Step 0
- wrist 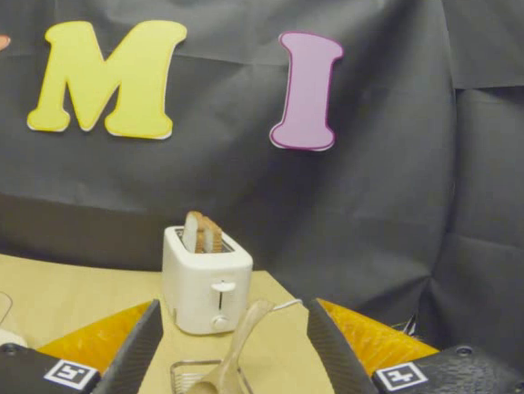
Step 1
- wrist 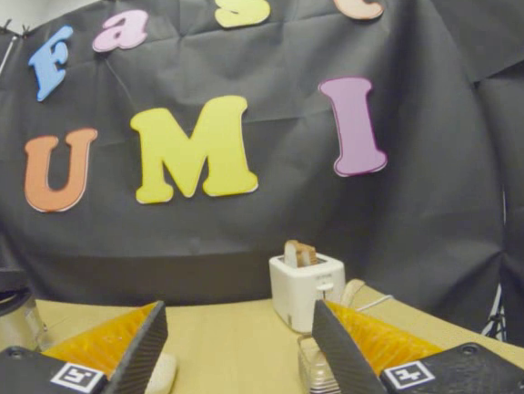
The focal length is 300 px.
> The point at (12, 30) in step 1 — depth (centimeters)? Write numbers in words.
eighty-nine centimetres
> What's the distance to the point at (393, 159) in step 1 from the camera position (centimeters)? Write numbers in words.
seventy-eight centimetres
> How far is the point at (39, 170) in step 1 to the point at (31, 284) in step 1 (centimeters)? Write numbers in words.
forty-eight centimetres
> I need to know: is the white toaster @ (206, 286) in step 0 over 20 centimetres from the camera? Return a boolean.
true
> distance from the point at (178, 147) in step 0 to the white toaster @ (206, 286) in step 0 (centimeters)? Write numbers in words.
thirty-four centimetres
